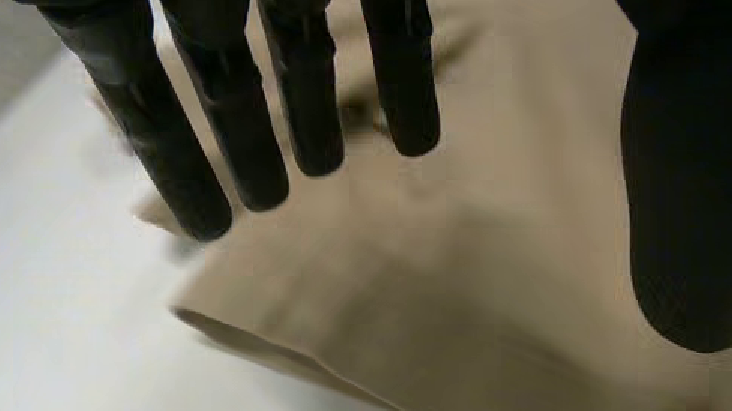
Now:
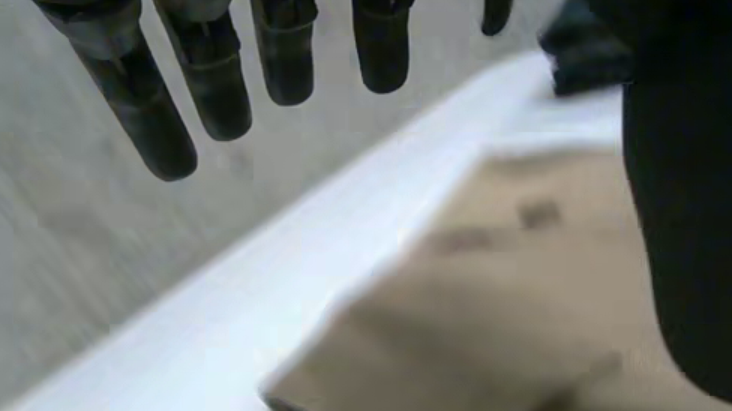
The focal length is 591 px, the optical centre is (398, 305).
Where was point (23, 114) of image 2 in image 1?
out of view
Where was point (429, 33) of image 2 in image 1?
out of view
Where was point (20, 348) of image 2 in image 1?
[8, 52]
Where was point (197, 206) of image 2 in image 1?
out of view
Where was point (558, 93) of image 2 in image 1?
out of view
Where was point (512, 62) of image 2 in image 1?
out of view
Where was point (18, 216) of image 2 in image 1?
out of view
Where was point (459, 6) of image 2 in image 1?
out of view
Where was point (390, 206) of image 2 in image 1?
out of view
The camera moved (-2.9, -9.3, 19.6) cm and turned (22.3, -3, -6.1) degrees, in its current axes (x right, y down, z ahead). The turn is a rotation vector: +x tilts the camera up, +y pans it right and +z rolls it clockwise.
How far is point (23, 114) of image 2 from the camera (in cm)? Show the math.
Match in image 1: out of view, so can't triangulate
Estimated depth ≈ 52.1 cm
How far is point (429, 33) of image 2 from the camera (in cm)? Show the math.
Match in image 1: out of view, so can't triangulate
Estimated depth ≈ 79.8 cm
